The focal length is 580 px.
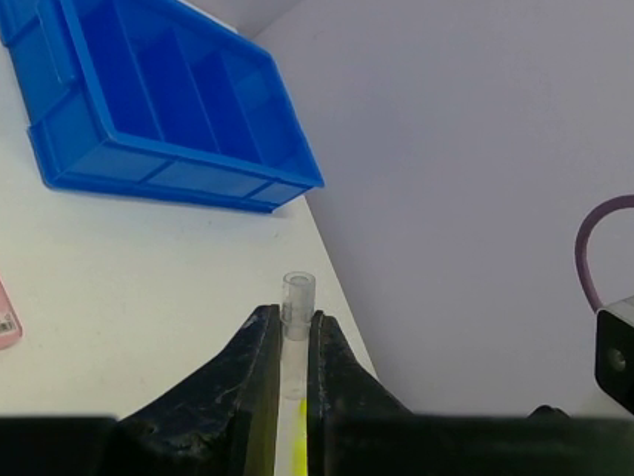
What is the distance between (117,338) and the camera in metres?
0.45

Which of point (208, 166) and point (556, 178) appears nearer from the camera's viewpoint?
point (208, 166)

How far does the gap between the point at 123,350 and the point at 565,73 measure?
0.62 metres

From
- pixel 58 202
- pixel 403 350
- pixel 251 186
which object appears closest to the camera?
pixel 58 202

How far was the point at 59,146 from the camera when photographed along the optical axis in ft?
1.49

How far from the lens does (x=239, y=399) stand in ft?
0.28

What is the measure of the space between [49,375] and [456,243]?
0.56 meters

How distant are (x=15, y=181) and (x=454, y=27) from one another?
2.012ft

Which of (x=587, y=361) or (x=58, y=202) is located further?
(x=587, y=361)

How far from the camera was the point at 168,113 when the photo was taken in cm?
62.1

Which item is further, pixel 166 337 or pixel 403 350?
pixel 403 350

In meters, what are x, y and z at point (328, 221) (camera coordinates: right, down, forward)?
(0.017, -0.024, 0.894)

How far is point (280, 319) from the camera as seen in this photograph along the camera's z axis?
13.6cm

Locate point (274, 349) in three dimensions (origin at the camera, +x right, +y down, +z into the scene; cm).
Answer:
(-0.9, 2.3, 11.8)

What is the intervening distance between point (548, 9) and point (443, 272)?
367 mm

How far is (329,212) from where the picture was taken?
89.3cm

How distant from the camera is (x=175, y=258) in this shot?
1.824 feet

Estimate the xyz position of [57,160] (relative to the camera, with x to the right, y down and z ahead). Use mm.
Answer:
(-203, -60, 456)

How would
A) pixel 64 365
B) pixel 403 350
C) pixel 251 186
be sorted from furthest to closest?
pixel 403 350
pixel 251 186
pixel 64 365

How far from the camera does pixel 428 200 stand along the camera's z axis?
821 mm

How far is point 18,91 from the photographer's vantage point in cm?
48.2

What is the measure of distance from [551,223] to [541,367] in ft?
0.61

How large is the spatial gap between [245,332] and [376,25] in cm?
82.2
